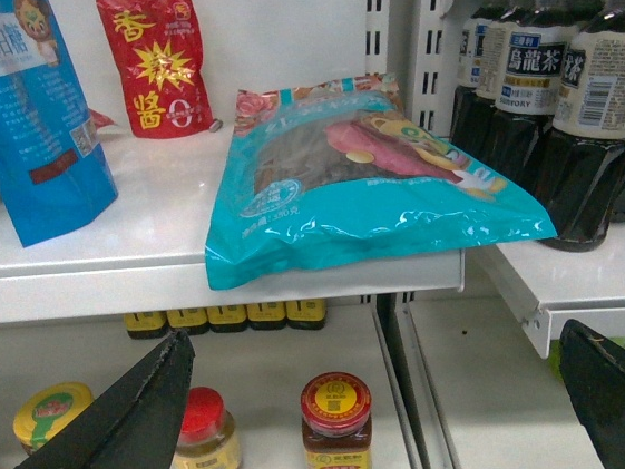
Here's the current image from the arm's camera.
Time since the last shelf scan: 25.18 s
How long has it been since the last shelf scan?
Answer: 25.18 s
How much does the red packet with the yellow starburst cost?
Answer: I can't tell from the photo.
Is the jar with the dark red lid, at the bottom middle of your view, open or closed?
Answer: Closed
Of the spot at x=538, y=130 and the spot at x=221, y=49, which lies nearer to the camera?
Answer: The spot at x=538, y=130
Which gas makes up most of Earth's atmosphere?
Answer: Nitrogen
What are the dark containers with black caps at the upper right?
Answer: Bottles with pale labels
